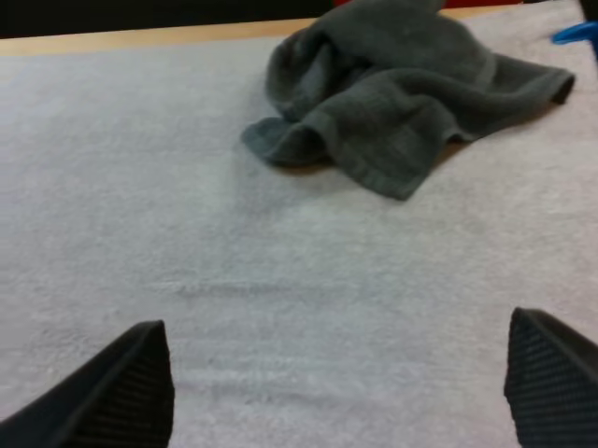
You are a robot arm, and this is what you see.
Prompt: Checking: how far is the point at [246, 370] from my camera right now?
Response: 40.8 cm

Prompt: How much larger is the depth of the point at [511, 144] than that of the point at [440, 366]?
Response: 12.2 cm

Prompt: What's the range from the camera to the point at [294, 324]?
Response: 42.6 cm

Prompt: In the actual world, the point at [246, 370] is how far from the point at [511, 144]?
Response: 30.3 cm

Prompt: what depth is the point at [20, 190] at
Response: 58.5 cm

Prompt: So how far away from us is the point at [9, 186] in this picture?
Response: 59.3 cm

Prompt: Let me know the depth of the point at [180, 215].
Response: 52.2 cm

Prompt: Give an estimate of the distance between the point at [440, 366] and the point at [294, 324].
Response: 10.9 cm

